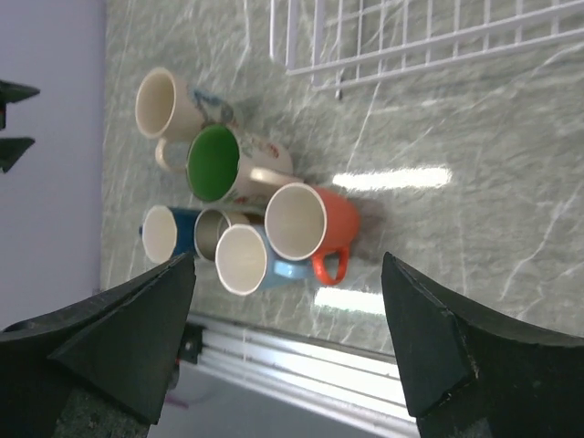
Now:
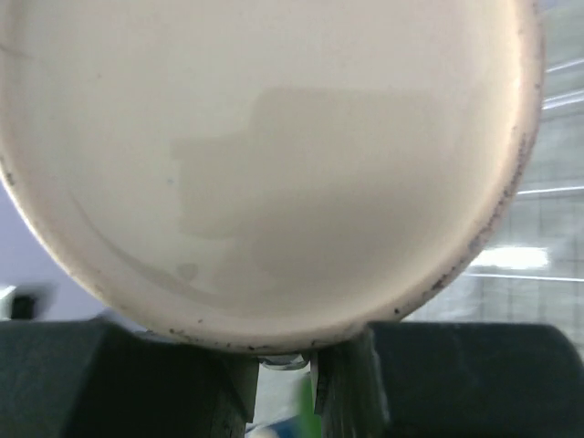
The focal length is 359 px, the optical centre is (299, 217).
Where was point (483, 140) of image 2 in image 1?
out of view
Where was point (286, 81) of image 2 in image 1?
out of view
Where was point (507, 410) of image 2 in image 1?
on the gripper
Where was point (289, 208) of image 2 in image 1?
out of view
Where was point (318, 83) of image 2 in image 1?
out of view
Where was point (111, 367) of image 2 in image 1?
on the gripper
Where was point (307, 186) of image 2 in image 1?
out of view
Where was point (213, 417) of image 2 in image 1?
on the gripper
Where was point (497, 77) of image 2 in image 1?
out of view
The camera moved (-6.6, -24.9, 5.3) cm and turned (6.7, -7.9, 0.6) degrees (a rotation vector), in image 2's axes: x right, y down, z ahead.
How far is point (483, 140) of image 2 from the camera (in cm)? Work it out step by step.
Same point in image 1: out of view, so can't triangulate
Estimated depth: about 6.1 cm
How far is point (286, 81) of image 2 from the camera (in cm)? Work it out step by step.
Same point in image 1: out of view, so can't triangulate
Estimated depth: about 6.2 cm
